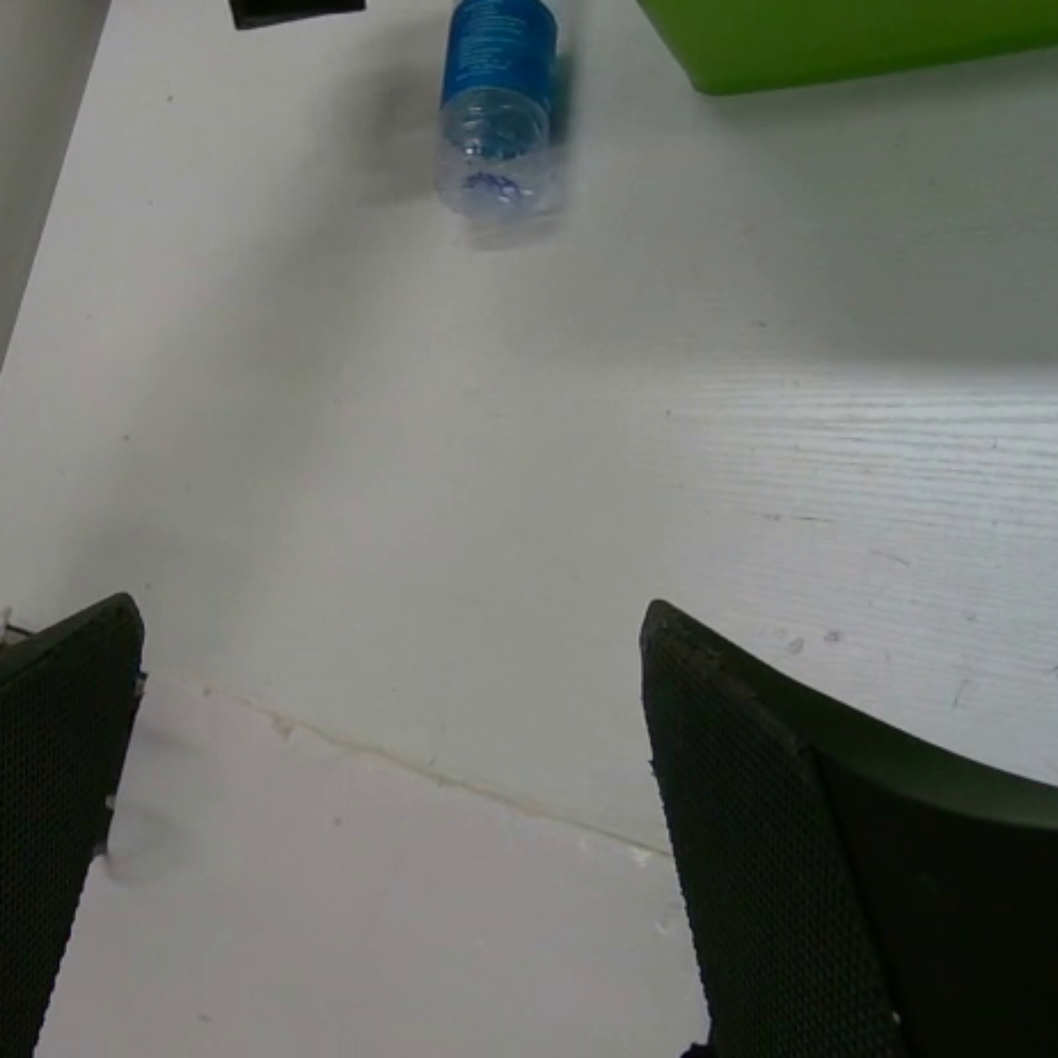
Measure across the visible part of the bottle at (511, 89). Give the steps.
Physical size: about 5.8 cm
Endpoints: (444, 84), (549, 92)
Size in pixels = sqrt((549 - 444)^2 + (92 - 84)^2) = 105 px
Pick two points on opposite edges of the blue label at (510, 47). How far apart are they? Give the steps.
Physical size: about 5.8 cm
Endpoints: (450, 43), (555, 50)
Size in pixels = sqrt((555 - 450)^2 + (50 - 43)^2) = 105 px
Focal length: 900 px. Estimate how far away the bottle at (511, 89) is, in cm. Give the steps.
Depth = focal length * physical size / size in pixels = 900 * 5.8 / 105 = 49.7 cm
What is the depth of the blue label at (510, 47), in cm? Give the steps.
Depth = focal length * physical size / size in pixels = 900 * 5.8 / 105 = 49.7 cm
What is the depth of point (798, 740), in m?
0.088
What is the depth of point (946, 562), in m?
0.352
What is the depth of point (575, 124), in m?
0.512
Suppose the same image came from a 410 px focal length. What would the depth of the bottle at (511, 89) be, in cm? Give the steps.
Depth = focal length * physical size / size in pixels = 410 * 5.8 / 105 = 22.6 cm
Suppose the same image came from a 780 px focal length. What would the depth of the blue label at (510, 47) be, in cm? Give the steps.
Depth = focal length * physical size / size in pixels = 780 * 5.8 / 105 = 43.1 cm
